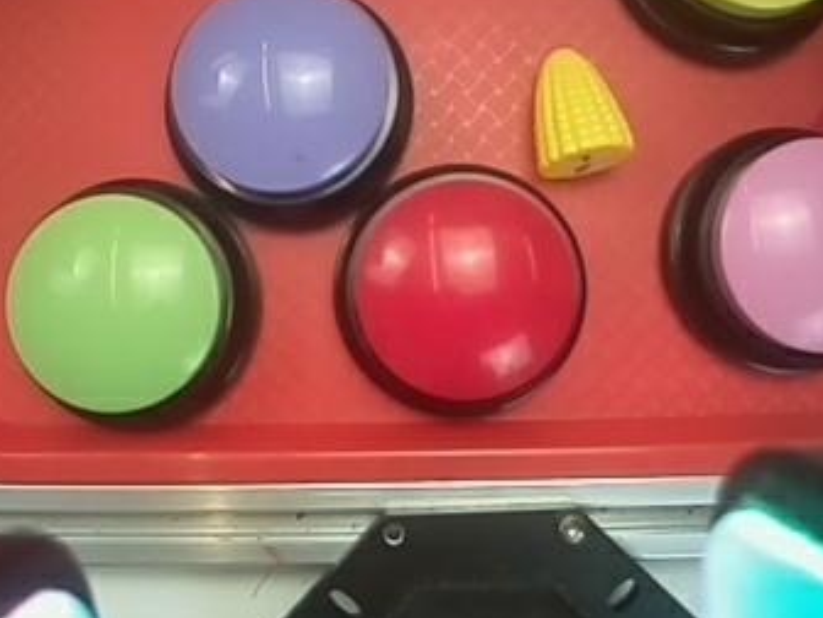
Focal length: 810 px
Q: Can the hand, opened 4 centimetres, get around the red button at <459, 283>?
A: no
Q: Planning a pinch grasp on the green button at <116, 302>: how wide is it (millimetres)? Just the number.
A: 73
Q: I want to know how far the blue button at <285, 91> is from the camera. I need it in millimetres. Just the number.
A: 257
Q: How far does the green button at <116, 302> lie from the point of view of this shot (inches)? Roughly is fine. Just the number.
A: 10
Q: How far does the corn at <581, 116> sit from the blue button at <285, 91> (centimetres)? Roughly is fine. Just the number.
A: 10
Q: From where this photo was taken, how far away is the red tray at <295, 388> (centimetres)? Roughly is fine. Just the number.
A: 29
